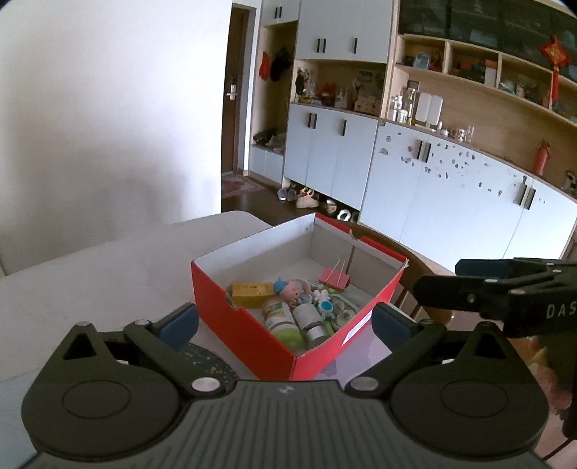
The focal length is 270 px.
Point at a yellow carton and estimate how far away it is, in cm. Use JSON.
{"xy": [251, 290], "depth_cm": 42.6}
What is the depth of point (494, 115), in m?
1.347
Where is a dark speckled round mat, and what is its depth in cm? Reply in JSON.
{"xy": [202, 359], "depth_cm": 34.1}
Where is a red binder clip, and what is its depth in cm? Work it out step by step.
Position in the image: (334, 278)
Edges: (328, 267), (346, 287)
Size in pixels = √((346 - 328)² + (287 - 267)²) = 27 px
Actual size ≈ 5.0 cm
Distance = focal length · actual size / size in pixels = 270 · 5.0 / 27 = 50.0 cm
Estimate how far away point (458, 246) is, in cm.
165.8
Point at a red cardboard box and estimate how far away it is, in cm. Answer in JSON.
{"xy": [249, 325], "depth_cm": 29.0}
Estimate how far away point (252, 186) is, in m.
2.999
